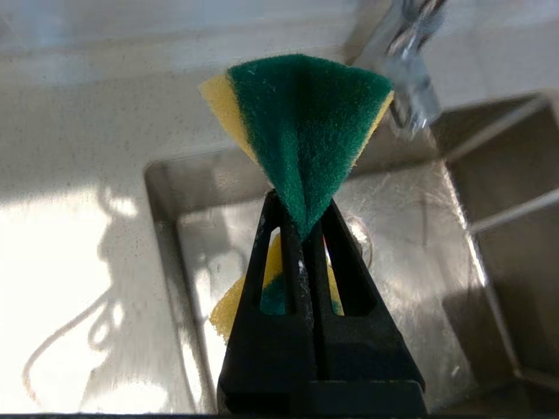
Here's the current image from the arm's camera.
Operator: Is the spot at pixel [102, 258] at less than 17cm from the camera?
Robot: no
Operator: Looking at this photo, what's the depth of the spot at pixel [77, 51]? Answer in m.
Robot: 0.329
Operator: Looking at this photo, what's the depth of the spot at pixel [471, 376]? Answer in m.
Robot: 0.583
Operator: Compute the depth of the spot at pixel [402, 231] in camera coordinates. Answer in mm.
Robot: 631
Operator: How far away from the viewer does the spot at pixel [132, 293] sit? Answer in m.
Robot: 0.325
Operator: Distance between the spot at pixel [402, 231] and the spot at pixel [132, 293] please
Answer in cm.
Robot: 45.2
